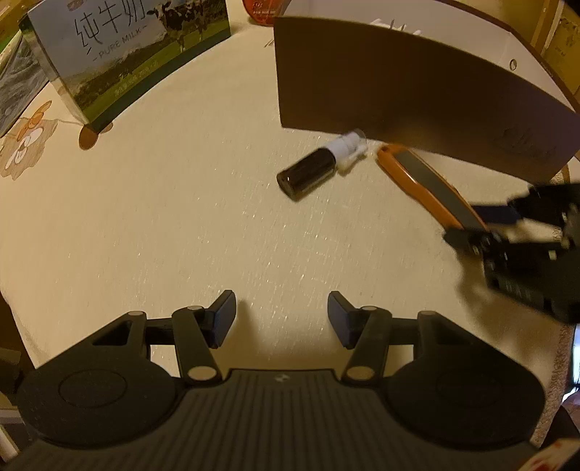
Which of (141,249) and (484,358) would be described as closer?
(484,358)

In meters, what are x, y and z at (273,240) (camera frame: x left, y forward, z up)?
(0.006, 0.209, -0.008)

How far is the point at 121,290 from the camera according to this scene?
19.5 centimetres

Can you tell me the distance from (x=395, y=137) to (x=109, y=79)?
34.1 centimetres

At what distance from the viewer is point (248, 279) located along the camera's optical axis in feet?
0.645

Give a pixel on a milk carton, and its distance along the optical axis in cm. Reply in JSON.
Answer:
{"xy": [127, 54], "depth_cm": 24.6}

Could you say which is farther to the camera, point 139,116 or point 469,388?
point 139,116

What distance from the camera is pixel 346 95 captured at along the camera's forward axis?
207mm

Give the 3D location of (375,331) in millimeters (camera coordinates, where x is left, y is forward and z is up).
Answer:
(-31, 82, -34)

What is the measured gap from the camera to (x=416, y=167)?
212mm

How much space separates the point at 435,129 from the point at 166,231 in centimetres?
26.1

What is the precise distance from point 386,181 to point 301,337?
151 millimetres

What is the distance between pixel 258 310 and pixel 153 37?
0.355m

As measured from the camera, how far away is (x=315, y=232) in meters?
0.210

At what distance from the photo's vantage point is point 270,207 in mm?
221

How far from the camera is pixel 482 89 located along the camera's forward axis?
0.505 feet

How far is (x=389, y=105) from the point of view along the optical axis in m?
0.205

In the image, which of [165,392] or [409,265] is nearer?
[165,392]
